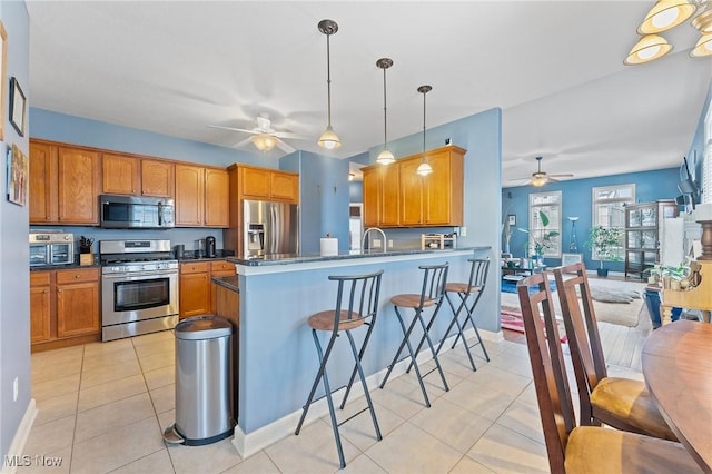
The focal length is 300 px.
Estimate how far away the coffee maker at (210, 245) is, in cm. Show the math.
Endpoints: (210, 235), (210, 258)
Actual span ≈ 35.8 cm
Span in the image = 258 - 235 = 23 px
Distance = focal length * actual span / span in the image = 300 * 35.8 / 23 = 467.0 cm
